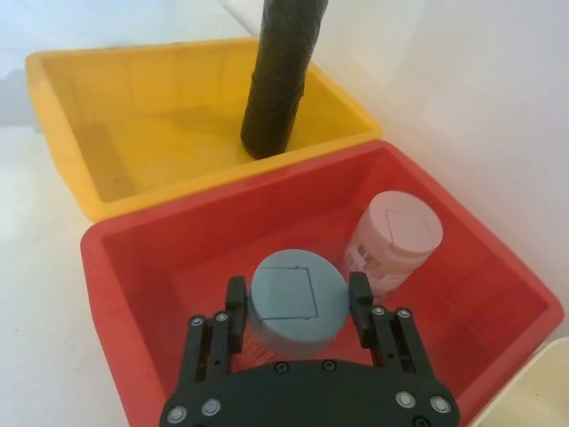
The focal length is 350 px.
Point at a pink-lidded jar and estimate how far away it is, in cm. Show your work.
Pixel: (397, 231)
Endpoints: (362, 216), (419, 266)
Span in the image = √((419 - 362)² + (266 - 216)²) = 76 px
Actual span ≈ 4.6 cm
Distance from the camera = focal length · actual span / span in the image = 350 · 4.6 / 76 = 21.2 cm
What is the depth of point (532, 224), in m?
0.28
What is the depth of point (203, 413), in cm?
9.9
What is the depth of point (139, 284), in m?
0.23
